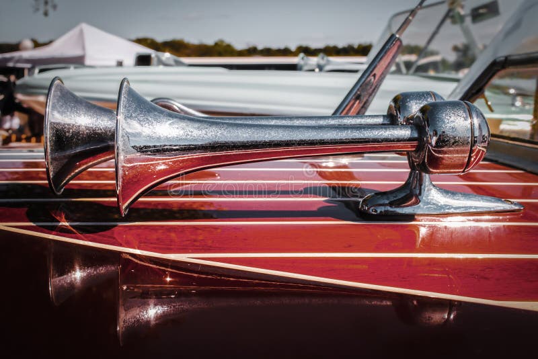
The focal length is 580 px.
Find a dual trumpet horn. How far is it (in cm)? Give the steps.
Pixel: (263, 139)
Opposite edges: (45, 136), (482, 152)
Size in pixels = √((482 - 45)² + (152 - 136)²) = 437 px
Physical size ≈ 37.6 cm
Distance = focal length × physical size / size in pixels = 580 × 37.6 / 437 = 49.9 cm
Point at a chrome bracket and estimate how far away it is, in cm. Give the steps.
Pixel: (430, 200)
Opposite edges: (363, 198), (522, 206)
Size in pixels = √((522 - 363)² + (206 - 198)²) = 159 px
Physical size ≈ 15.5 cm
Distance = focal length × physical size / size in pixels = 580 × 15.5 / 159 = 56.5 cm
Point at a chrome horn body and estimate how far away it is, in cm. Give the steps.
Pixel: (95, 128)
Opposite edges: (44, 136), (440, 99)
Size in pixels = √((440 - 44)² + (136 - 99)²) = 398 px
Physical size ≈ 39.6 cm
Distance = focal length × physical size / size in pixels = 580 × 39.6 / 398 = 57.7 cm
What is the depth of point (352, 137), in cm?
49.4
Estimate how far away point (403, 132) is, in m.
0.499
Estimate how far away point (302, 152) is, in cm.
50.2
